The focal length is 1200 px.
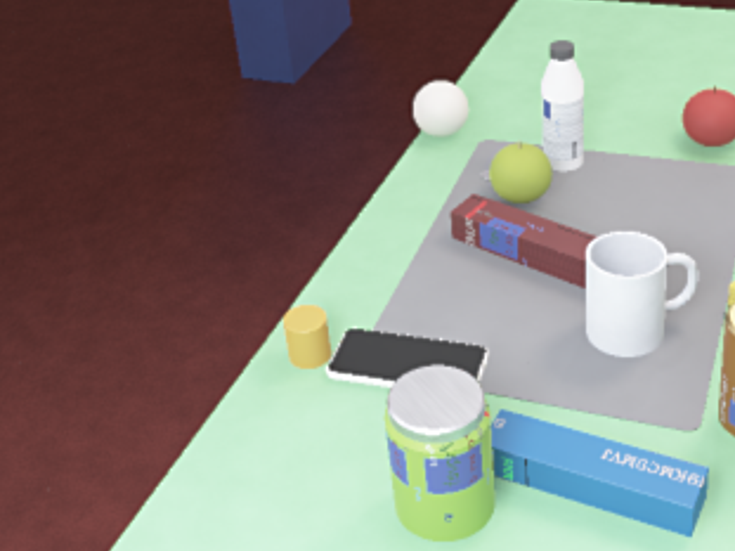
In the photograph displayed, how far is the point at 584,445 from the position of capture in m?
1.076

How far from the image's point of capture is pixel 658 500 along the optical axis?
3.361ft

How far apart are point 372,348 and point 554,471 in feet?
0.849

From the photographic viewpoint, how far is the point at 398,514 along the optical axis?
3.496 feet

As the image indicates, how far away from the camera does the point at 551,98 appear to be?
1442mm

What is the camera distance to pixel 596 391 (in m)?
1.180

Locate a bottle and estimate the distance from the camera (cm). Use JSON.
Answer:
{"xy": [563, 107], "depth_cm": 144.4}

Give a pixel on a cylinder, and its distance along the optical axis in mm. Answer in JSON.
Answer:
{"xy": [308, 336], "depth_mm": 1220}

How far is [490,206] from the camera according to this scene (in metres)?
1.381

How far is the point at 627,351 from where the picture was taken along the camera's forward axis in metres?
1.210

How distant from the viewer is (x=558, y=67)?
1424mm

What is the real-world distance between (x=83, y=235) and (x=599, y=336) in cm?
175.1

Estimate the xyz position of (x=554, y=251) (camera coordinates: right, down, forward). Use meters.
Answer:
(0.202, -0.026, 1.307)

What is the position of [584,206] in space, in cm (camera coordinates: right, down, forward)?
(25.8, -8.2, 143.1)

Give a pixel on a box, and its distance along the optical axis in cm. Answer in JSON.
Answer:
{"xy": [599, 471], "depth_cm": 105.1}

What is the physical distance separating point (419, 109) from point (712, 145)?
37.0 cm
